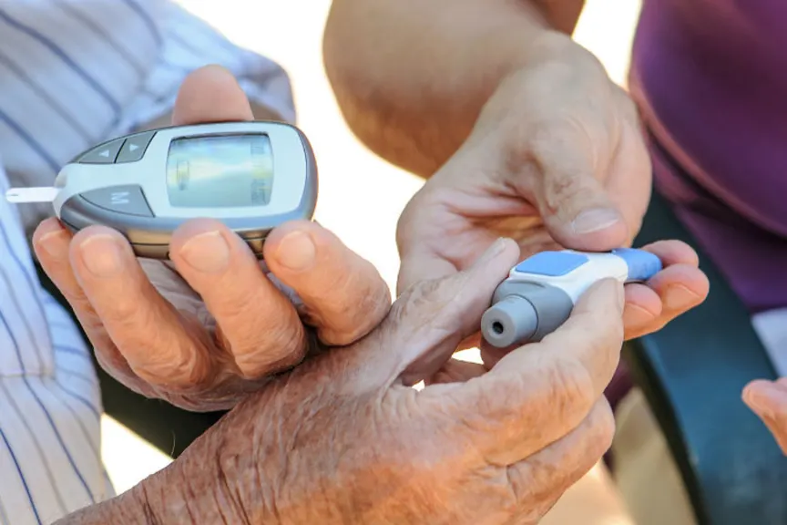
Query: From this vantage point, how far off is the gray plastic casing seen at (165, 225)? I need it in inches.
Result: It's 15.4 in away.
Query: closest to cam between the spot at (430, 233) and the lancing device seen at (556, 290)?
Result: The lancing device seen at (556, 290), by the look of it.
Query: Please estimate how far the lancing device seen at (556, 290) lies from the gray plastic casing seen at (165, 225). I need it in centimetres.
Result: Around 13.9 cm.
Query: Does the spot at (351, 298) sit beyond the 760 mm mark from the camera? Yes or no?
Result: No.
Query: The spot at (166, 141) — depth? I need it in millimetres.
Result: 423 mm from the camera.
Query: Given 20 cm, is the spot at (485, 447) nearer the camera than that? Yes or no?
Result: No.
